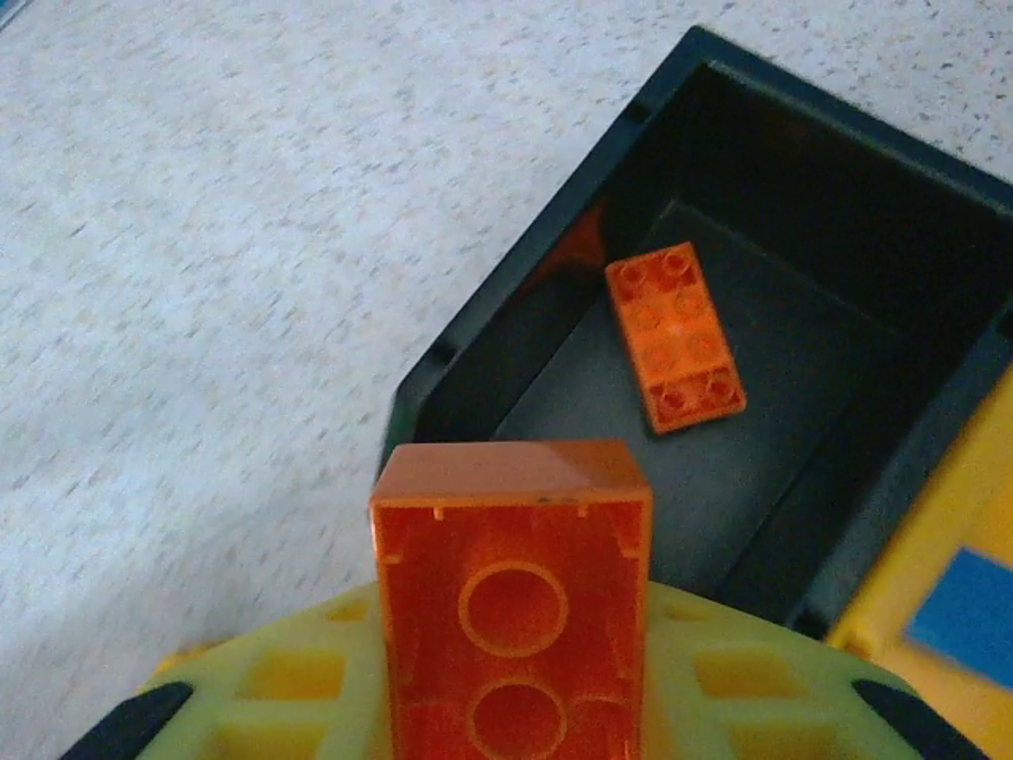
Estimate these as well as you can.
- What's the minimum gripper opening that fits around the orange brick at (687, 376)?
[A] 33 mm
[B] 15 mm
- [A] 33 mm
- Give me the longest visible dimension of the orange brick at (687, 376).
[A] 36 mm
[B] 64 mm
- [B] 64 mm
